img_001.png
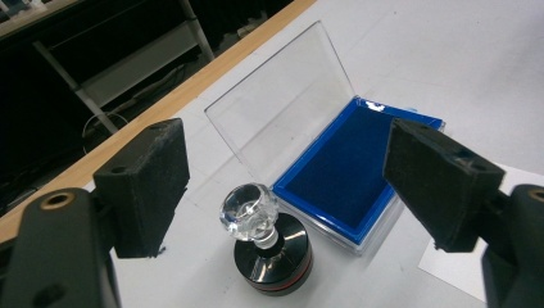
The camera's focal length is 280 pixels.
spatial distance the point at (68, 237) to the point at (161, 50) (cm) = 181.3
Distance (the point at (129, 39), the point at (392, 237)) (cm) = 171.8
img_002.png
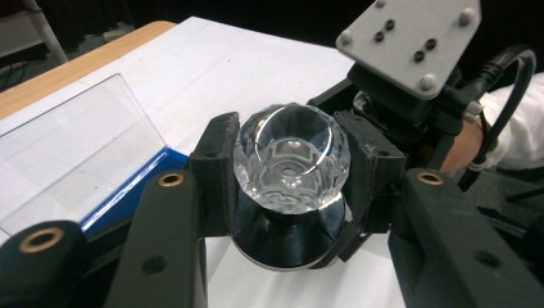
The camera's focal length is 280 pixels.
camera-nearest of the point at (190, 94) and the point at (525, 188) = point at (190, 94)
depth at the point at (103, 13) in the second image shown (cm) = 199.4
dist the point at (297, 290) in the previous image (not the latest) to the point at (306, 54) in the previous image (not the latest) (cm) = 18.9
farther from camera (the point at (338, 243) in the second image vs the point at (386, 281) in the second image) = point at (386, 281) in the second image
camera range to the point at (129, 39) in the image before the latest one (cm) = 151.2
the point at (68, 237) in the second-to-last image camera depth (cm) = 5.5
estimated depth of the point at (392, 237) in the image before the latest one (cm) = 19.4
